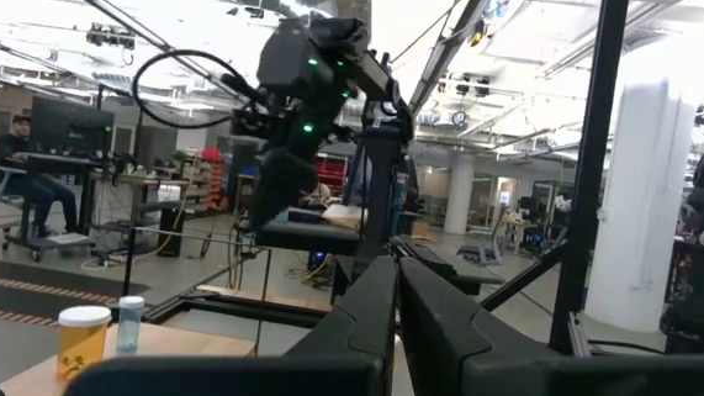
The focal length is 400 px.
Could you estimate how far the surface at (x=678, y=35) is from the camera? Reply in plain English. The camera is separated from the surface at (x=678, y=35) by 3.21 meters.
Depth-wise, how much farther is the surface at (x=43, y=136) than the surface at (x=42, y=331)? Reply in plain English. The surface at (x=43, y=136) is more remote from the camera than the surface at (x=42, y=331) by 1.43 meters.
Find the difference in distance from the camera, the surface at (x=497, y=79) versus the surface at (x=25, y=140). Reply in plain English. Seen from the camera, the surface at (x=497, y=79) lies further off than the surface at (x=25, y=140) by about 0.96 meters.
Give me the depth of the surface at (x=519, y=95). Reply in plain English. By my estimate, the surface at (x=519, y=95) is 4.48 meters from the camera.
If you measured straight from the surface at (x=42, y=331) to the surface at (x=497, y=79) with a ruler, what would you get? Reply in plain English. As the crow flies, the surface at (x=42, y=331) to the surface at (x=497, y=79) is 4.56 meters.
